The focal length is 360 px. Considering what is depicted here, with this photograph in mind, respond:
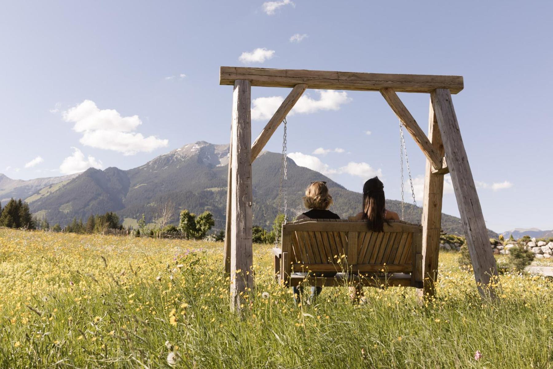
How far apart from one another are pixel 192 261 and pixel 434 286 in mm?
3664

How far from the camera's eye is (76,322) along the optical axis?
8.75 feet

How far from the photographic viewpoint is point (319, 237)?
195 inches

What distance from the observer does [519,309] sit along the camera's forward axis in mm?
3721

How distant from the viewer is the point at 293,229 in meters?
4.88

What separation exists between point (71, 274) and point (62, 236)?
41.8 ft

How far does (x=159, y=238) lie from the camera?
24.3m

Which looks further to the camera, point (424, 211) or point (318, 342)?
point (424, 211)

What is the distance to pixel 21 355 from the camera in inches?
99.3

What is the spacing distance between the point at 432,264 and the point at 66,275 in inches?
228

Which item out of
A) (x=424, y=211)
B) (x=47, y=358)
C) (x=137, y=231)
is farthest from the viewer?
(x=137, y=231)

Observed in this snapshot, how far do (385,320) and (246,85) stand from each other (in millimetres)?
3703

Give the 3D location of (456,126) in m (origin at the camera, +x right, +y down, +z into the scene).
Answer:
(2.83, -0.91, 5.70)

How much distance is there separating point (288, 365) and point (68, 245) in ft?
44.1

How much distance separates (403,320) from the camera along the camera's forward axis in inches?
135

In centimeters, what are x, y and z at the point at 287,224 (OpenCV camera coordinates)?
(15, 53, 488)

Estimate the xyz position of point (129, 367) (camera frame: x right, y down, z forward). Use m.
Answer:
(-0.98, 1.21, 2.41)

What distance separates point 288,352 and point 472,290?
147 inches

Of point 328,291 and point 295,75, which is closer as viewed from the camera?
point 328,291

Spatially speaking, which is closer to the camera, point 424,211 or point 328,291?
point 328,291

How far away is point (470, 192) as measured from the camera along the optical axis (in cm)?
534

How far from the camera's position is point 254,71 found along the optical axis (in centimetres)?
545

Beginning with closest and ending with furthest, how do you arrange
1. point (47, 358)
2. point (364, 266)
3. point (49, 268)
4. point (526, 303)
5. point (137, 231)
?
point (47, 358) < point (526, 303) < point (364, 266) < point (49, 268) < point (137, 231)
